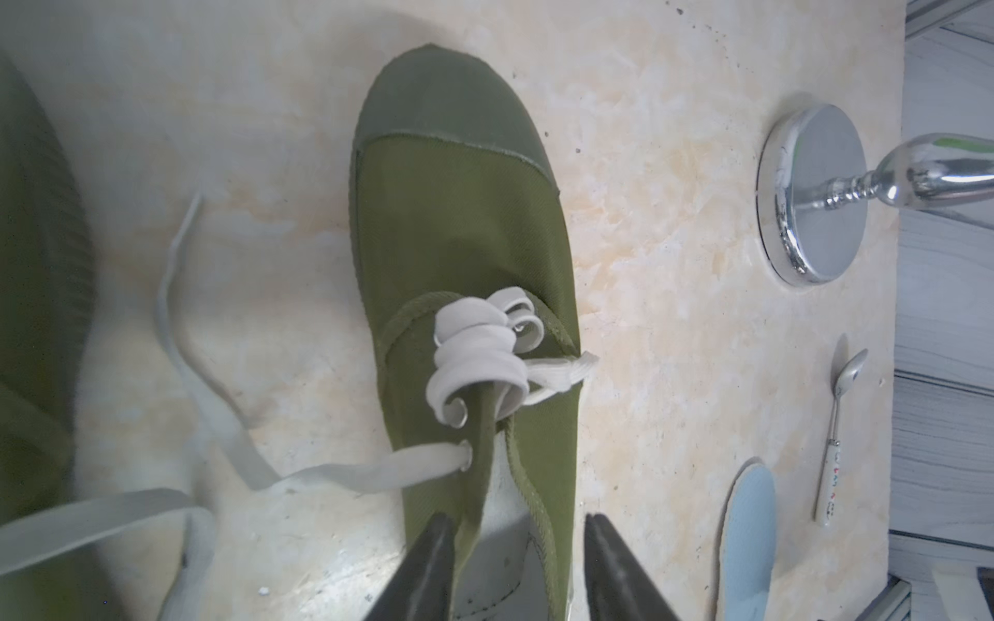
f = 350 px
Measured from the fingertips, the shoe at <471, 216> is ten centimetres away.
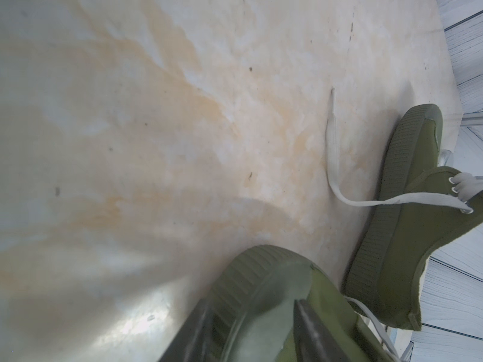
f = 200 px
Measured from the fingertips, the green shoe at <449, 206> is twenty-two centimetres away.
